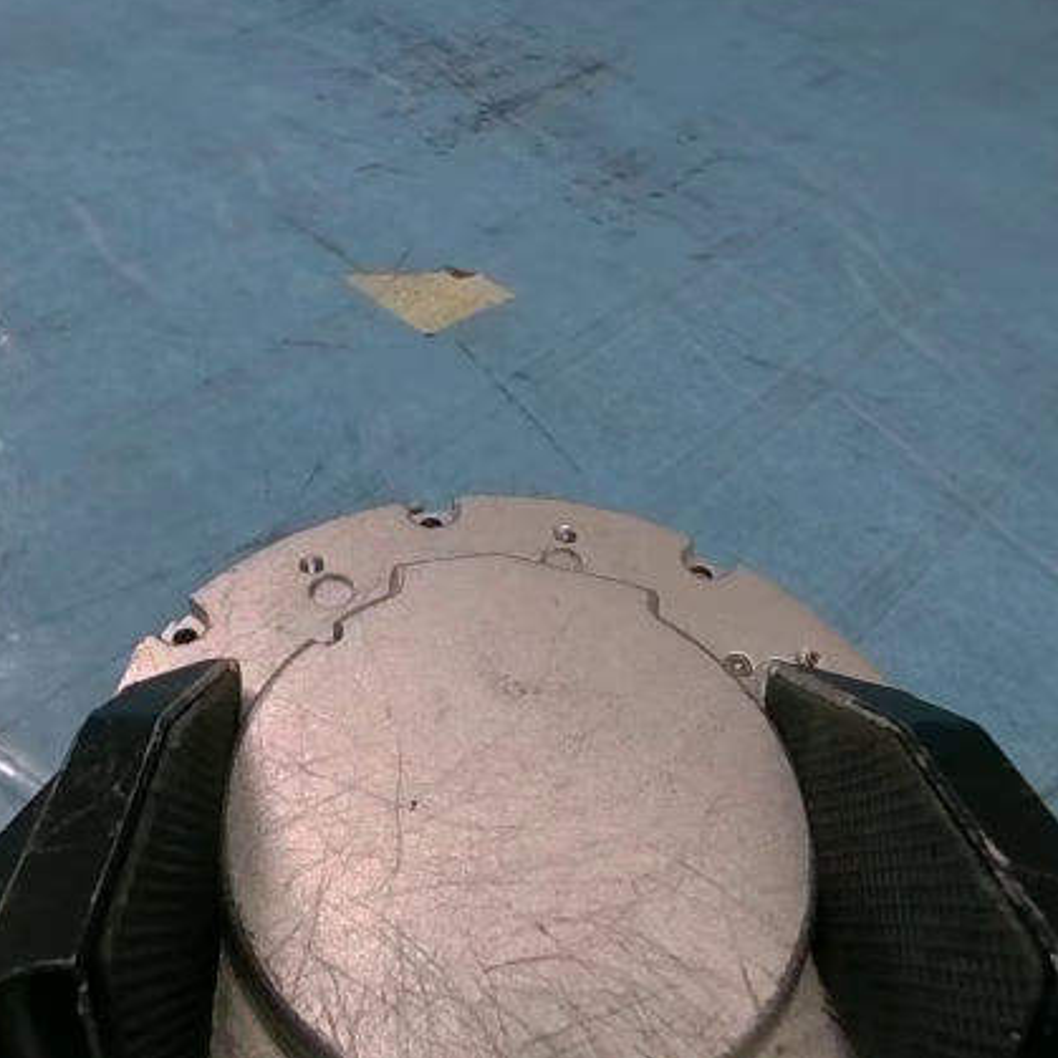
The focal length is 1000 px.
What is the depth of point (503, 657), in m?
0.104
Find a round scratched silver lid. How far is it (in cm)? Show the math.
Pixel: (521, 842)
Endpoints: (233, 927), (766, 723)
Apparent size = √((766 - 233)² + (927 - 723)²) = 571 px
Physical size ≈ 5.5 cm
Distance = focal length × physical size / apparent size = 1000 × 5.5 / 571 = 9.6 cm
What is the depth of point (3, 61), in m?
0.286
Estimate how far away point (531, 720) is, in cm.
9.8
